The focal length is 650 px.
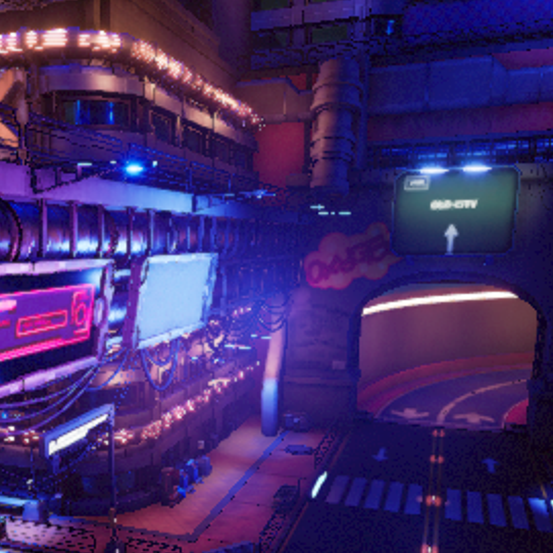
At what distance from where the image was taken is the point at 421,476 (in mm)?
40458

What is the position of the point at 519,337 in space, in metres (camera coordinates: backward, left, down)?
(-80.48, -27.56, 7.83)

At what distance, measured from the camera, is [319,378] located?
49706 millimetres

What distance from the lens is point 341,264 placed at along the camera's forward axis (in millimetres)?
49754

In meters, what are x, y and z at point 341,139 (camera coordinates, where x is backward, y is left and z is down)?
(-46.11, -3.91, -8.40)

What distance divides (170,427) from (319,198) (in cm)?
1934

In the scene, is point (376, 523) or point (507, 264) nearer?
point (376, 523)

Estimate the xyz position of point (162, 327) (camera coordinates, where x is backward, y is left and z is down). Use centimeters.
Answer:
(-2339, 417, 191)

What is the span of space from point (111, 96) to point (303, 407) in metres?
27.9

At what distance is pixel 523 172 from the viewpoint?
46512 mm

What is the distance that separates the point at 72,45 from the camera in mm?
30097

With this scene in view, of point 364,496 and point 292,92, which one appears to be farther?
point 292,92

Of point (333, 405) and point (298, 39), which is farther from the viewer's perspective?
point (298, 39)

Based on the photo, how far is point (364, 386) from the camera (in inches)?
2357

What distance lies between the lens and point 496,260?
4735cm

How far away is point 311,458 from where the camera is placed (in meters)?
42.7

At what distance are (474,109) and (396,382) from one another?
2768cm

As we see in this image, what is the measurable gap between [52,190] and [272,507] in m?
22.9

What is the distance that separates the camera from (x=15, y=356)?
580 inches

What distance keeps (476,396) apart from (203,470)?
33.5 m

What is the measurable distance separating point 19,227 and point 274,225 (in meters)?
26.7

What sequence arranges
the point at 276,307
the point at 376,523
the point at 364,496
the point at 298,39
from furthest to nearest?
the point at 298,39 > the point at 276,307 > the point at 364,496 > the point at 376,523

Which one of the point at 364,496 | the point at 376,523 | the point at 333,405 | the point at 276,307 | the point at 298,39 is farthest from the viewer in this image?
the point at 298,39
